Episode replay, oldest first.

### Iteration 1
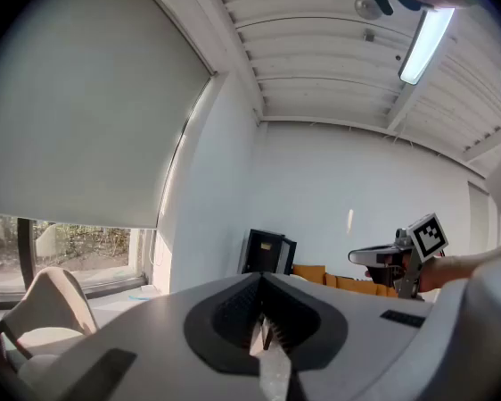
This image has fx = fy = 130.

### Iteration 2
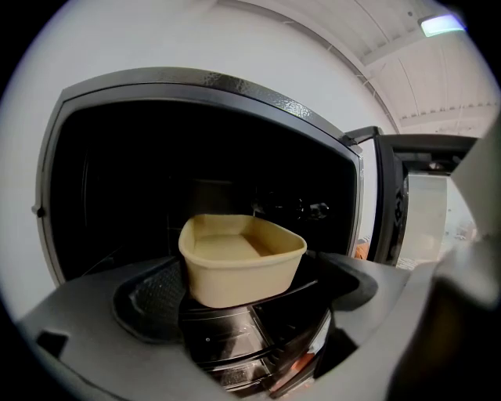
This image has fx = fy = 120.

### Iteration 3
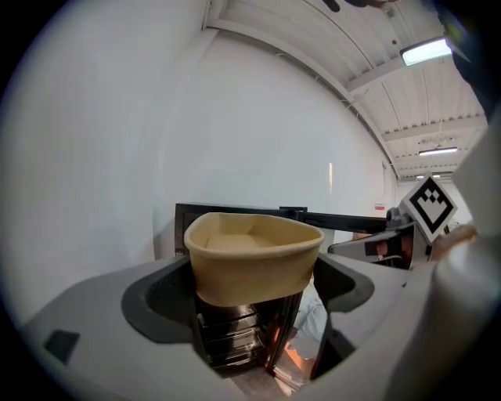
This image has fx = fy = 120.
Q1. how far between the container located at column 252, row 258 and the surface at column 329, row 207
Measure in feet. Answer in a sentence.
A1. My estimate is 4.0 feet.

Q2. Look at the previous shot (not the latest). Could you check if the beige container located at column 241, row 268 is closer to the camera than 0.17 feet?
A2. no

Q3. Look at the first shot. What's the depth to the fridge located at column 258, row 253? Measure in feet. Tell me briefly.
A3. Somewhere near 4.7 feet.

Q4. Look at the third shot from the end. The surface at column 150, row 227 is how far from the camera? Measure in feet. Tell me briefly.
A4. About 3.0 feet from the camera.

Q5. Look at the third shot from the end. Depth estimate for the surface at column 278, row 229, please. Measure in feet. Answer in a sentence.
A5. It's about 5.6 feet away.

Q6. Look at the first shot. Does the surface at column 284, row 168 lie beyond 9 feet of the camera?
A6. no

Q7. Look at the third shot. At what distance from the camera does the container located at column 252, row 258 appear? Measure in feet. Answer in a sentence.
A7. That's 0.2 feet.

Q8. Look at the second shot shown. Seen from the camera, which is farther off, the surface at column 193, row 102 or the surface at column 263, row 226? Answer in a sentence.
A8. My answer is the surface at column 263, row 226.

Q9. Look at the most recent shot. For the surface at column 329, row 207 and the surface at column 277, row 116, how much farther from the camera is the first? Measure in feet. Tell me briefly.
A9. by 0.8 feet

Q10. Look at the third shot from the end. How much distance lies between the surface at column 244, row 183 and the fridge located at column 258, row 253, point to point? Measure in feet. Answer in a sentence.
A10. I get 3.2 feet.

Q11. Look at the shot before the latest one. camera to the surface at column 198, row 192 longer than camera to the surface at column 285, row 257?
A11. yes

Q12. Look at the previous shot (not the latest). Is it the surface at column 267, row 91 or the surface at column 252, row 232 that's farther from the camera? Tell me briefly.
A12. The surface at column 252, row 232, by depth.

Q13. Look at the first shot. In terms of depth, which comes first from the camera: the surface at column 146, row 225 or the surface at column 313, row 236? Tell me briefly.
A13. Should be the surface at column 146, row 225.

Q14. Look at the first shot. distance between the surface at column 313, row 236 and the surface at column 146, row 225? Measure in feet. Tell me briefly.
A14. Looks like 5.7 feet.

